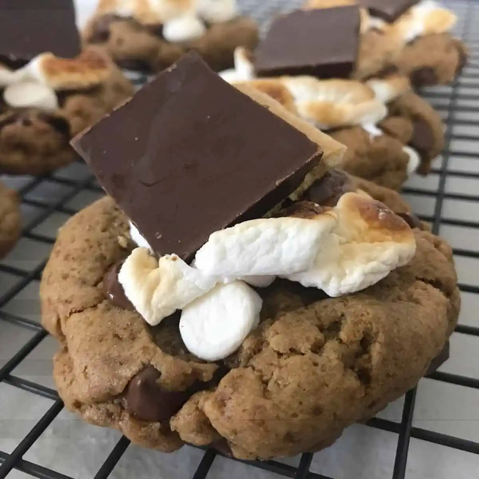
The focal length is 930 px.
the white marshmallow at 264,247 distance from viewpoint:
172 mm.
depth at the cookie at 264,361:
172 mm.
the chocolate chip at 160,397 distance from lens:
173 mm.
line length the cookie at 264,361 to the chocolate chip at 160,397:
21 mm.
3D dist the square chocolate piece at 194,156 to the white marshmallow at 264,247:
27 mm.
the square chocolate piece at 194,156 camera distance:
186 mm.
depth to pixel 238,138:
187 mm.
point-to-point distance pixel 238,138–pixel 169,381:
50 mm.
